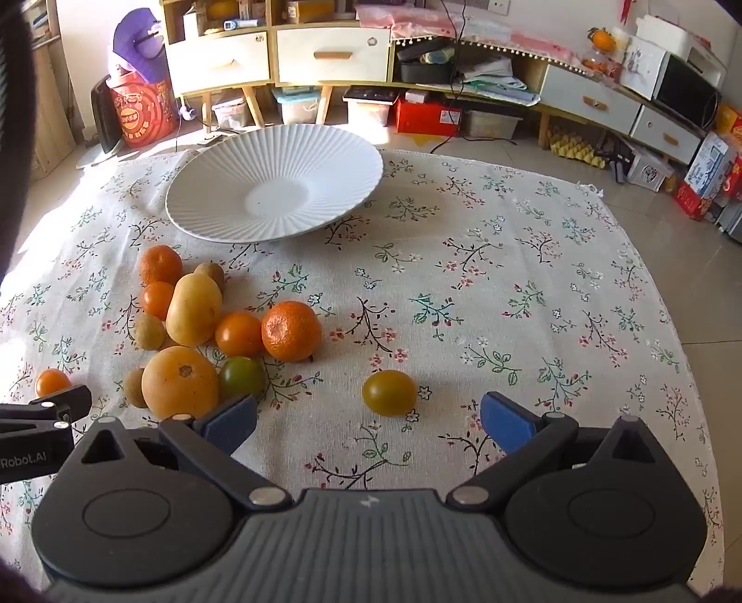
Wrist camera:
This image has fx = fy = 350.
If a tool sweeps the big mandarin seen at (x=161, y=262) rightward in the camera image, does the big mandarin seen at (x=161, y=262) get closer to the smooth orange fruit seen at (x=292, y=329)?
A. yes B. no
A
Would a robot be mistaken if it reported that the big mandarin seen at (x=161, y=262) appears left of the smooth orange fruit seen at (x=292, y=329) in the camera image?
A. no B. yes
A
